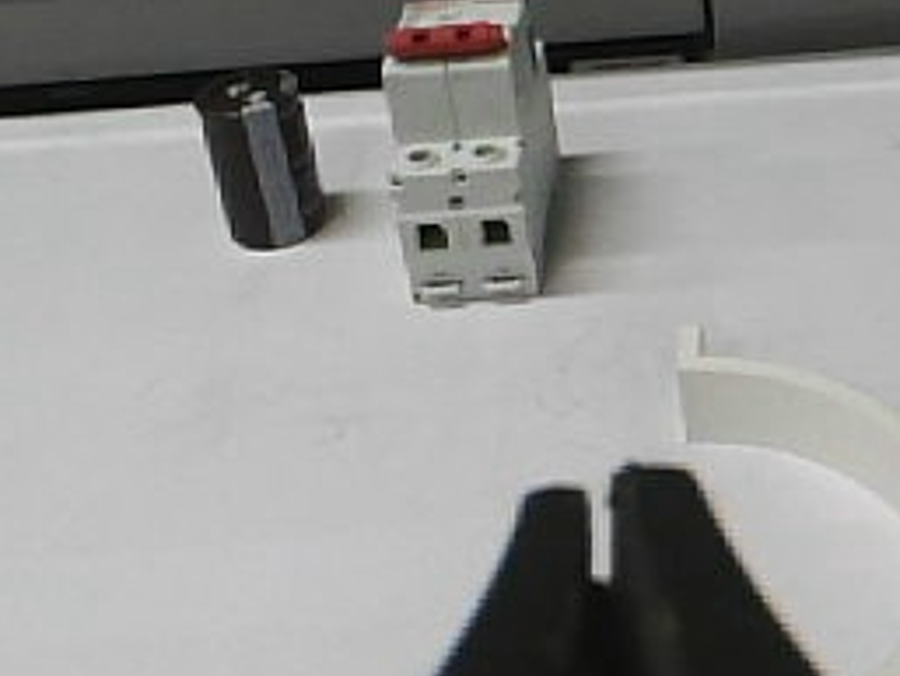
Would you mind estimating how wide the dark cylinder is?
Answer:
2.8 centimetres.
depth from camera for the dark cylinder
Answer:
48.8 centimetres.
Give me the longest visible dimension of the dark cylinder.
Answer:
5.0 centimetres.
